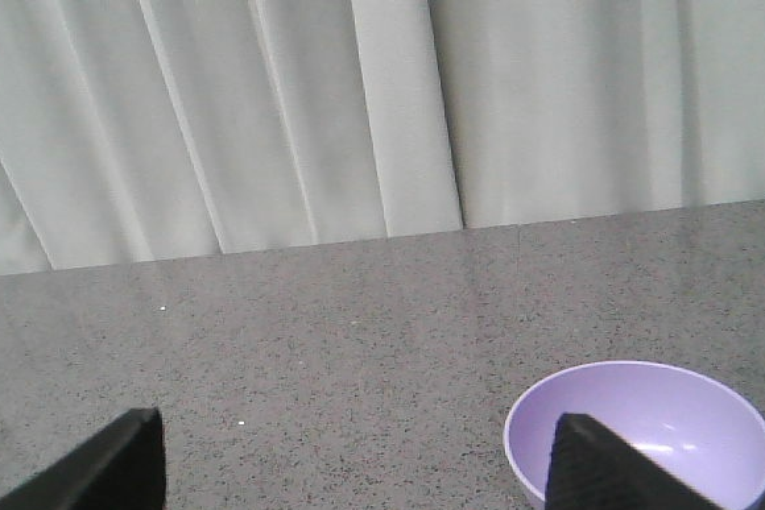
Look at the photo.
Along the gripper's axis, how far is the lavender bowl located at column 686, row 421 ahead of the jaws? I need it in cm. Round it. Reply in plain English.
To be level with the lavender bowl located at column 686, row 421, the gripper must still advance 24 centimetres.
Does the lavender bowl located at column 686, row 421 lie on the left-hand or right-hand side of the gripper? Reply in plain English.
The lateral correction needed for the lavender bowl located at column 686, row 421 is to the right.
